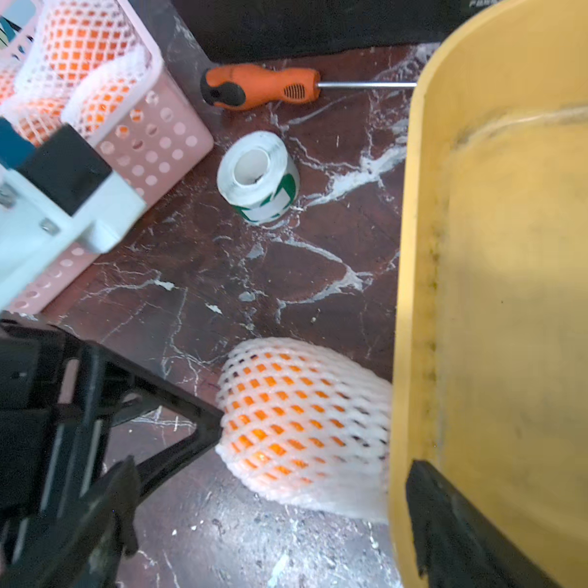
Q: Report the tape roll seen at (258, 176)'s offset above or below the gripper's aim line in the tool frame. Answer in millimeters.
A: up: 51 mm
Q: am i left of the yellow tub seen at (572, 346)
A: yes
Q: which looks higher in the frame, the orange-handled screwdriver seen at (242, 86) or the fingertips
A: the orange-handled screwdriver seen at (242, 86)
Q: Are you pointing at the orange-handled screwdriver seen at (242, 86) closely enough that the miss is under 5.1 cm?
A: no
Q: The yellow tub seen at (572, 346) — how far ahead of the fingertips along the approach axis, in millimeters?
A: 65 mm
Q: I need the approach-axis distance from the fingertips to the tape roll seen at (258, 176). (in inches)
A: 6.9 in
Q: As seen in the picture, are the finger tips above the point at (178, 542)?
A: yes
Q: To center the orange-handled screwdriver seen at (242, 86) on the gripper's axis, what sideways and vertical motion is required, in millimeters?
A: left: 23 mm; up: 105 mm
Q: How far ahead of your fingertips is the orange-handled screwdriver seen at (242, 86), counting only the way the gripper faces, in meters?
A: 0.232 m
